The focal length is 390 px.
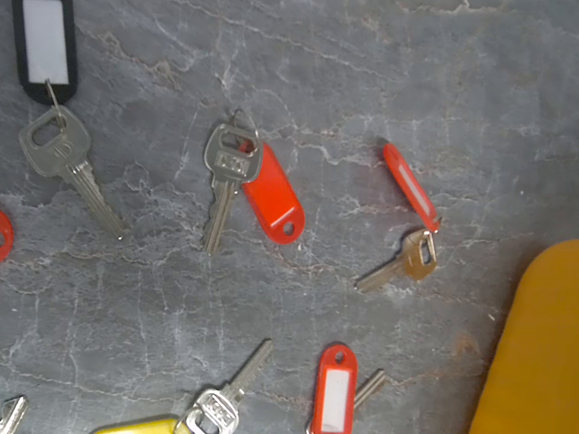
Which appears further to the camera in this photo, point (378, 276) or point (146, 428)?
point (378, 276)

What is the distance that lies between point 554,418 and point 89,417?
21.4 cm

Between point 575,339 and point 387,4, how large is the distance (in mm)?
178

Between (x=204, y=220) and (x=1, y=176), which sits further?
(x=204, y=220)

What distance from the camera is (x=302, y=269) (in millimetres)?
198

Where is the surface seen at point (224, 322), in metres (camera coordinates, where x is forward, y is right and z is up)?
(0.176, -0.031, -0.046)

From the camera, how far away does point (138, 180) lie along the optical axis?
0.520 ft

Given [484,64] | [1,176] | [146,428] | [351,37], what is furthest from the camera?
[484,64]

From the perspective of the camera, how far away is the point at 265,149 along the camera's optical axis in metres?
0.187

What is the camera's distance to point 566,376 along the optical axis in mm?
215

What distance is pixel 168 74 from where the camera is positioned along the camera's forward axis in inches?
6.60

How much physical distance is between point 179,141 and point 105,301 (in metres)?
0.072

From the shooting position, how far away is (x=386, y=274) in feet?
0.731

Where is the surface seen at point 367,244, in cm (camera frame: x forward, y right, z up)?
(21.8, 3.7, -1.5)

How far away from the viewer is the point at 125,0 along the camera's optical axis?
6.29 inches

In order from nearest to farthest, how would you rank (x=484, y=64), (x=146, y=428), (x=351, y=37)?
1. (x=146, y=428)
2. (x=351, y=37)
3. (x=484, y=64)

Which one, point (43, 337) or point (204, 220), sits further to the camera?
point (204, 220)

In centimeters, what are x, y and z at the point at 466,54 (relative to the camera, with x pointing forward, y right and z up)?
(25.4, 9.0, 8.0)

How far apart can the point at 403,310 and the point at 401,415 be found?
54mm

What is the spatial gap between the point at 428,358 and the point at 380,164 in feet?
0.341

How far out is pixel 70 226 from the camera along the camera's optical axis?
0.470 ft

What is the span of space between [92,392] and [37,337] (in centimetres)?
3.2

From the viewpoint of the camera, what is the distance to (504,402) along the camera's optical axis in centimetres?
23.4
